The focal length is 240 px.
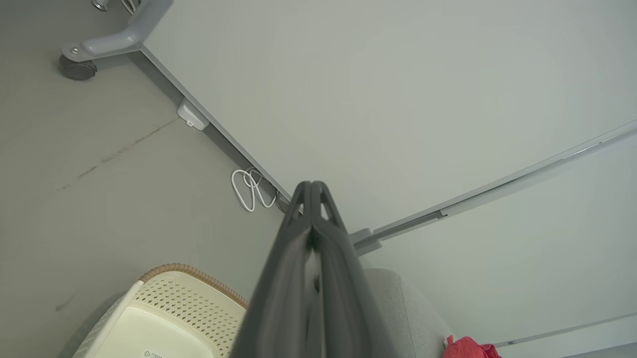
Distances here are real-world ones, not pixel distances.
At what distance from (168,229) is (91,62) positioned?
16.66 inches

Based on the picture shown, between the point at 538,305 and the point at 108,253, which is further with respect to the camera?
the point at 538,305

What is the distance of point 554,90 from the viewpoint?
0.607 meters

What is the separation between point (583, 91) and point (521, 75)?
18.1cm

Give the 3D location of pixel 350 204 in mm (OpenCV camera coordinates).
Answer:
(120, 122, 885)

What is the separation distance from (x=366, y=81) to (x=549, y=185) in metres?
0.690

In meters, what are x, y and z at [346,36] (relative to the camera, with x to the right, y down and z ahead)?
(0.071, -0.329, 0.590)

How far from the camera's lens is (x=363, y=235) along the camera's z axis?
96.3 centimetres

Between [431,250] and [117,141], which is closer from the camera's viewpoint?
[117,141]

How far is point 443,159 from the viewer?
2.460 ft

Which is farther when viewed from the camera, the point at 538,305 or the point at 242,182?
the point at 538,305

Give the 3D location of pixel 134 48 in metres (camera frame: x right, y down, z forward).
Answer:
(-0.490, -0.327, 0.630)

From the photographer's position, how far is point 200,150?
0.744 m

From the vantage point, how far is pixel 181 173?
2.131 ft

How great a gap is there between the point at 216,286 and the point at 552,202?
103.6 centimetres

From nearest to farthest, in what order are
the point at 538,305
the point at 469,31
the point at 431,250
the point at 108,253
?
1. the point at 108,253
2. the point at 469,31
3. the point at 431,250
4. the point at 538,305

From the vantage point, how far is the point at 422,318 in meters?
0.588

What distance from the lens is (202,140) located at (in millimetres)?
771

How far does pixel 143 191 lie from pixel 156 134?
0.589ft

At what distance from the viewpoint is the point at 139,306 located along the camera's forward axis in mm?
416

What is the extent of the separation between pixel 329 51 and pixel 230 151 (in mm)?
479

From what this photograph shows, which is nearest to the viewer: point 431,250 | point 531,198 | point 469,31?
point 469,31

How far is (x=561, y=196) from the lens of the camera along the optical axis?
2.528 feet
